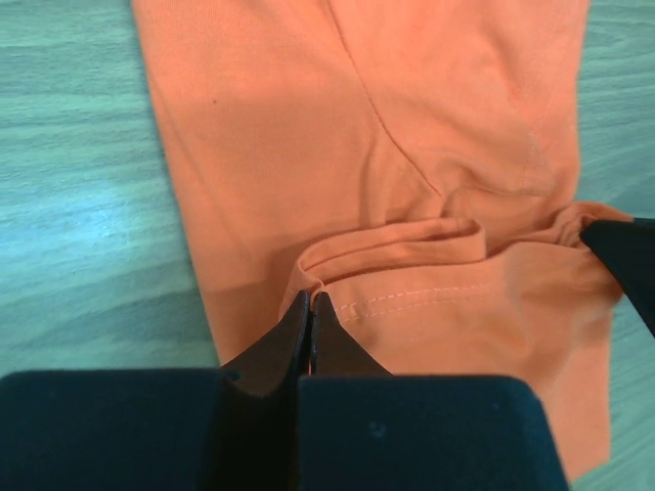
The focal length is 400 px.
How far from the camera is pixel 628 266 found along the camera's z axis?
18.9 centimetres

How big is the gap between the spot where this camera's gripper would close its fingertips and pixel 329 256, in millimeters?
24

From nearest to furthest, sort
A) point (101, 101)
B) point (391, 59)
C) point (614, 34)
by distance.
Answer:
point (101, 101), point (391, 59), point (614, 34)

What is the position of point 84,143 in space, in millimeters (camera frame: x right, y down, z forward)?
(-88, -38, 142)

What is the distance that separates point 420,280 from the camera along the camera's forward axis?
17.1 cm

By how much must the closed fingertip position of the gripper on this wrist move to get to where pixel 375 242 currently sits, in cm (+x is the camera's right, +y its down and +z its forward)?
(2.5, -2.2, 2.1)

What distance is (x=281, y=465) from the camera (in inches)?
2.51

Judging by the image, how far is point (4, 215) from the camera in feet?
0.448

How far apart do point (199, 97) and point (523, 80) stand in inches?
5.95

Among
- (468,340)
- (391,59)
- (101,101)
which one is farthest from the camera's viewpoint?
(468,340)

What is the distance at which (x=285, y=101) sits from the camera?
155mm

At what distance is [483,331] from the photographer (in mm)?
191

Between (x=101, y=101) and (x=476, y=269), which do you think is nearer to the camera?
(x=101, y=101)

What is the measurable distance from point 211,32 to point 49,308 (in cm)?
11.6

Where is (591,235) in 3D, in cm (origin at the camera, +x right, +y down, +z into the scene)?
(13.3, -0.7, 20.2)

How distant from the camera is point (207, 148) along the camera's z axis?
5.88 inches

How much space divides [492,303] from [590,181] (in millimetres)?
113

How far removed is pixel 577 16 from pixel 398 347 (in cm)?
18.6

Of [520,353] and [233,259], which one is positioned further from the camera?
[520,353]

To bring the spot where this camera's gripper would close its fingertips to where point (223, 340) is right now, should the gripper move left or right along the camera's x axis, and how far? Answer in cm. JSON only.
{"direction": "left", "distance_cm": 3.7}

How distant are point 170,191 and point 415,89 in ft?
0.359

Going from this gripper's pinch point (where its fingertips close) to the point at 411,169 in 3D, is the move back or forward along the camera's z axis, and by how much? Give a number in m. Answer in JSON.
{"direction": "forward", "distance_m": 0.025}

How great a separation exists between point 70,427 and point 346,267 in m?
0.138

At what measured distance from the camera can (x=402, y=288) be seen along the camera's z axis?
0.169 metres

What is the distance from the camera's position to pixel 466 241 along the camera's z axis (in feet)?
0.578

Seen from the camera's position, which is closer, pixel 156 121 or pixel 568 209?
pixel 156 121

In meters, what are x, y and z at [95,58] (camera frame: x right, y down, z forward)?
(-0.083, -0.068, 0.140)
